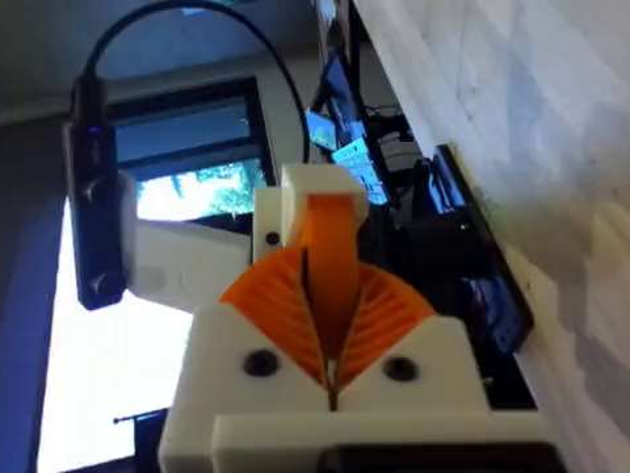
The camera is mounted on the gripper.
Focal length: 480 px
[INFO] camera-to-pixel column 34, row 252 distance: 2.89 m.
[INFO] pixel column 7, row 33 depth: 3.07 m.
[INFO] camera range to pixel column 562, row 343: 0.33 m.
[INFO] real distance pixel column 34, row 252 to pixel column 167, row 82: 1.44 m.
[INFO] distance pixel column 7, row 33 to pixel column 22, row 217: 1.19 m.
